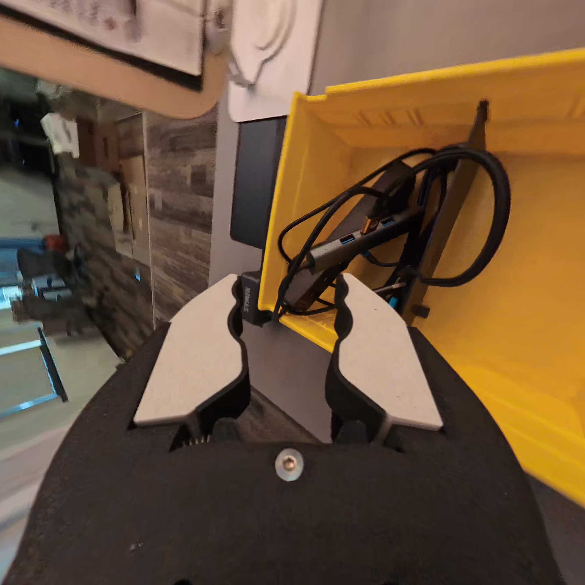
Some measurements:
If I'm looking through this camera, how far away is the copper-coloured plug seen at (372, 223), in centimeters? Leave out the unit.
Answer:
20.0
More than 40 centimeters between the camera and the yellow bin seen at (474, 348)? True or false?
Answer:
false
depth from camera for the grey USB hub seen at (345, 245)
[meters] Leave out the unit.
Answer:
0.201
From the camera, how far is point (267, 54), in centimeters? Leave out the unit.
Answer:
34.1
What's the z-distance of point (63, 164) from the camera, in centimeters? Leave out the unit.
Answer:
456.8
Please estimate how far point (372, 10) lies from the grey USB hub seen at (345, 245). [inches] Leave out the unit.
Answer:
10.5
